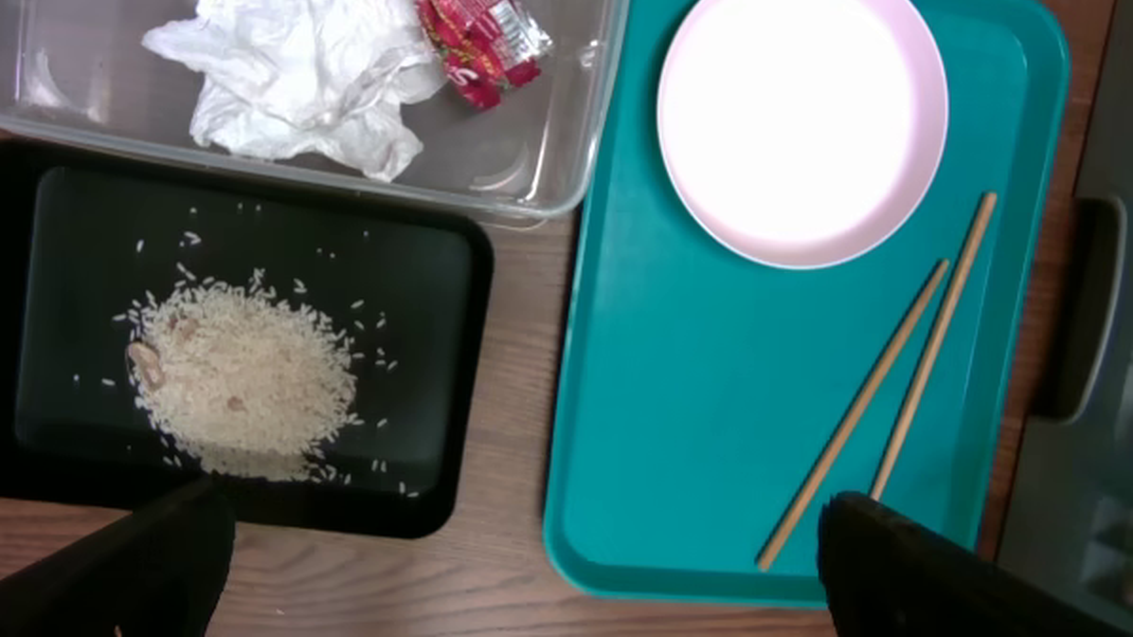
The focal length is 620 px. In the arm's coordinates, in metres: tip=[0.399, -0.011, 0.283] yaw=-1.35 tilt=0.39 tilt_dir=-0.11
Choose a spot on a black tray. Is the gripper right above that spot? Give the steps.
Black tray: at (48, 436)
Going straight down, the gripper lands at: (464, 312)
Error right in the image ≈ -0.245 m
Error up in the image ≈ -0.074 m
Image right, in the arm's axes = (cos(yaw), sin(yaw)) = (cos(-1.35), sin(-1.35)) = (0.219, -0.976)
Image up, in the arm's axes = (-sin(yaw), cos(yaw)) = (0.976, 0.219)
Move = error right · image right + error up · image up = -0.245 · (0.219, -0.976) + (-0.074) · (0.976, 0.219) = (-0.126, 0.223) m
Target = tip + move = (0.399, -0.011) + (-0.126, 0.223) = (0.273, 0.212) m
Distance to move = √((-0.126)² + 0.223²) = 0.256 m
Lined up (within 0.02 m)? 0.256 ≥ 0.02, so no
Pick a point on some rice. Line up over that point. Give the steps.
Rice: at (251, 412)
Going straight down, the gripper lands at: (464, 312)
Error right in the image ≈ -0.128 m
Error up in the image ≈ -0.060 m
Image right, in the arm's axes = (cos(yaw), sin(yaw)) = (cos(-1.35), sin(-1.35)) = (0.219, -0.976)
Image up, in the arm's axes = (-sin(yaw), cos(yaw)) = (0.976, 0.219)
Move = error right · image right + error up · image up = -0.128 · (0.219, -0.976) + (-0.060) · (0.976, 0.219) = (-0.087, 0.112) m
Target = tip + move = (0.399, -0.011) + (-0.087, 0.112) = (0.312, 0.101) m
Distance to move = √((-0.087)² + 0.112²) = 0.142 m
Already lined up (within 0.02 m)? 0.142 ≥ 0.02, so no
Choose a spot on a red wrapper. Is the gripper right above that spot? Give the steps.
Red wrapper: at (491, 40)
Going straight down, the gripper lands at: (464, 312)
Error right in the image ≈ 0.013 m
Error up in the image ≈ 0.155 m
Image right, in the arm's axes = (cos(yaw), sin(yaw)) = (cos(-1.35), sin(-1.35)) = (0.219, -0.976)
Image up, in the arm's axes = (-sin(yaw), cos(yaw)) = (0.976, 0.219)
Move = error right · image right + error up · image up = 0.013 · (0.219, -0.976) + 0.155 · (0.976, 0.219) = (0.154, 0.021) m
Target = tip + move = (0.399, -0.011) + (0.154, 0.021) = (0.553, 0.010) m
Distance to move = √(0.154² + 0.021²) = 0.155 m
Lined up (within 0.02 m)? 0.155 ≥ 0.02, so no
